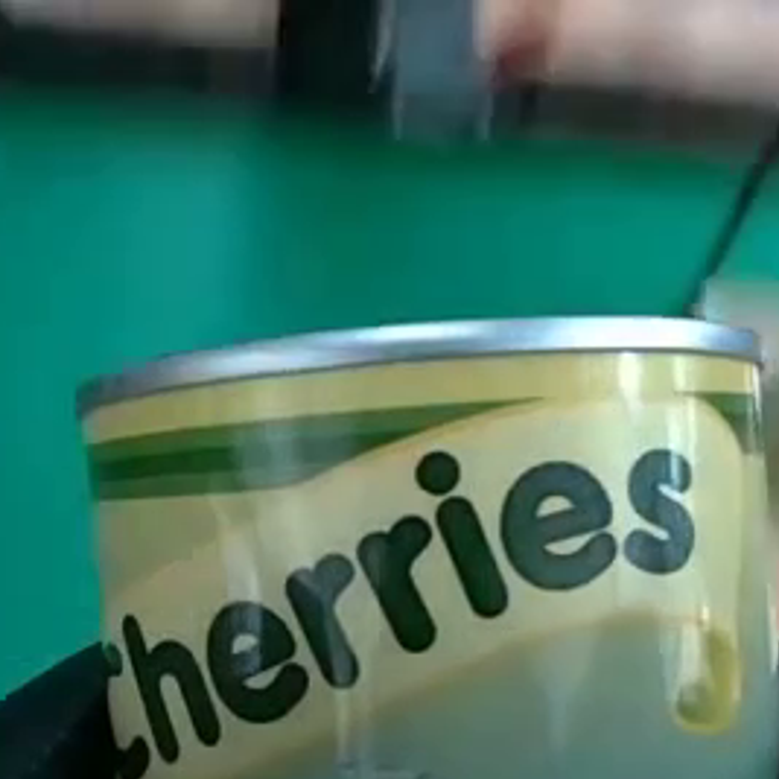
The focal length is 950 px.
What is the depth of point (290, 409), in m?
0.070
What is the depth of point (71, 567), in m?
0.349
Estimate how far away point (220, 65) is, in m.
0.470
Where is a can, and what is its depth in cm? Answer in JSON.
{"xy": [439, 687], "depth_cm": 6.9}
